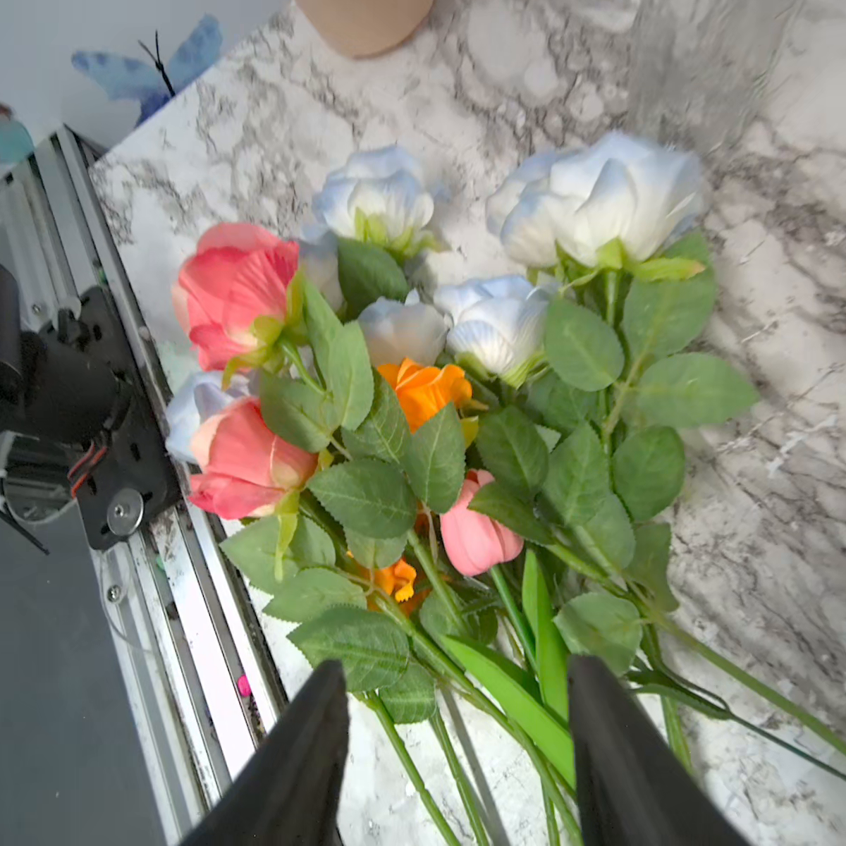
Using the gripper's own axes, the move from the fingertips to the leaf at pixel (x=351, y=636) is 5.0 cm to the left, 11.0 cm down and 10.6 cm forward.
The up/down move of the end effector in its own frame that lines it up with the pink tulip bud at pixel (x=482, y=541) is 5.1 cm down.
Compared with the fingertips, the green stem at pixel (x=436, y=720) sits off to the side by 0.7 cm to the left.
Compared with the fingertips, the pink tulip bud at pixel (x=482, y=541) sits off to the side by 1.5 cm to the right.
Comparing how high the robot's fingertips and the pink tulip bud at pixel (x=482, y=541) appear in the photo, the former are lower.
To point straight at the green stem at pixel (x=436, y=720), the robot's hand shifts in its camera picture down.
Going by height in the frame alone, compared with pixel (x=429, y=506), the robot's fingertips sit lower.
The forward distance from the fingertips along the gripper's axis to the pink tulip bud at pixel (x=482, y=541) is 10.4 cm.
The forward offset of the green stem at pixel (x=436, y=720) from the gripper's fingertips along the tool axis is 9.4 cm.
